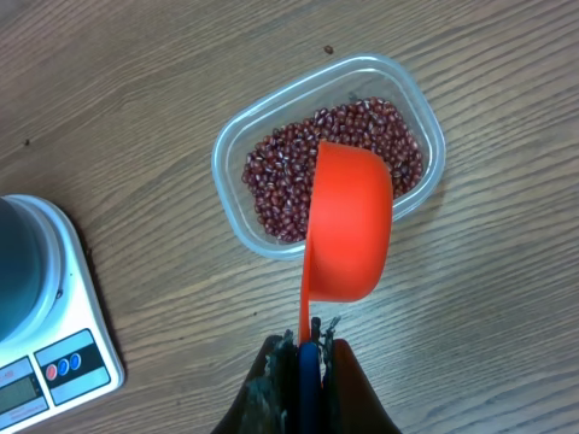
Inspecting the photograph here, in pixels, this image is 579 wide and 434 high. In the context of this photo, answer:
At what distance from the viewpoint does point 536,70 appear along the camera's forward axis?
30.0 cm

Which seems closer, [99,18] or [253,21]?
[253,21]

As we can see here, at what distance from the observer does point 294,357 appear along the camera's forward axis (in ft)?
0.272

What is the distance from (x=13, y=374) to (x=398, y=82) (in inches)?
17.21

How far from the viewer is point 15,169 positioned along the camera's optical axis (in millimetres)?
446

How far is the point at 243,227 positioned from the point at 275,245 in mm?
30

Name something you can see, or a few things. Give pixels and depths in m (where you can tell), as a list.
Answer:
- orange-red scoop (348,229): 0.122 m
- clear plastic tub (239,235)

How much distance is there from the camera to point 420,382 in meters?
0.305

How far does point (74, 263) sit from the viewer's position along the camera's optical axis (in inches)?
15.13

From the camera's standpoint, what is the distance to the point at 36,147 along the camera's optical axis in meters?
0.441

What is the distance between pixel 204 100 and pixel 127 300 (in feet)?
0.680

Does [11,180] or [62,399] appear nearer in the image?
[62,399]

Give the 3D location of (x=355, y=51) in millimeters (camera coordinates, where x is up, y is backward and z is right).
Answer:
(149, -346, 59)

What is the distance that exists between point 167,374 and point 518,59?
0.412 meters

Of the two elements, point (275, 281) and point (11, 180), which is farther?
point (11, 180)

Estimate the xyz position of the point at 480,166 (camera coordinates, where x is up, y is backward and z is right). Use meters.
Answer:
(0.041, -0.306, 0.155)

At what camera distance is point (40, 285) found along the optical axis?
0.367 metres

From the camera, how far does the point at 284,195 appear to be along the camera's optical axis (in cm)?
30.4
